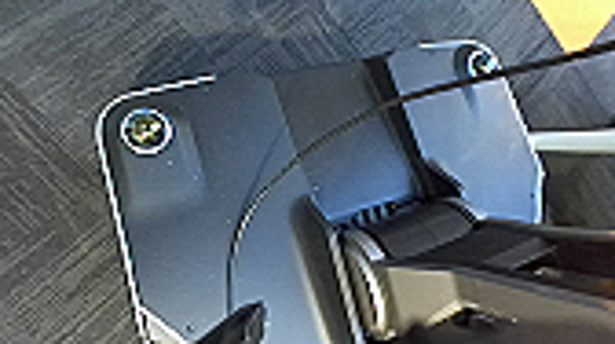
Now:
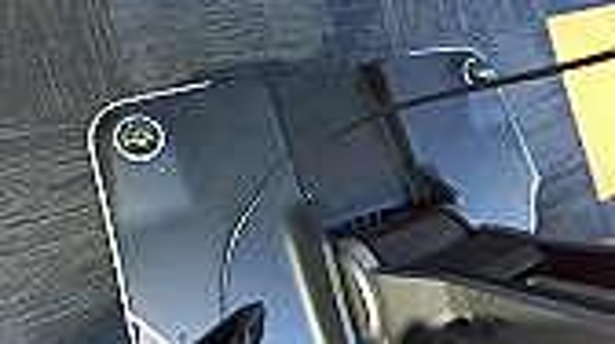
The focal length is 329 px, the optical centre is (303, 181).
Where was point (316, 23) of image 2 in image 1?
out of view
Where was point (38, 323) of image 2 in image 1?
out of view
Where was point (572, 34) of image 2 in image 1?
out of view
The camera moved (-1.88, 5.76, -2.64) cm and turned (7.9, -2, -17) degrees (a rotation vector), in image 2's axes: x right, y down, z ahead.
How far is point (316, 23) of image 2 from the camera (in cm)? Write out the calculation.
Same point in image 1: out of view, so can't triangulate
Depth by eye ≈ 78.9 cm
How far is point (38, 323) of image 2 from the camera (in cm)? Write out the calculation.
Same point in image 1: out of view, so can't triangulate
Depth by eye ≈ 56.1 cm
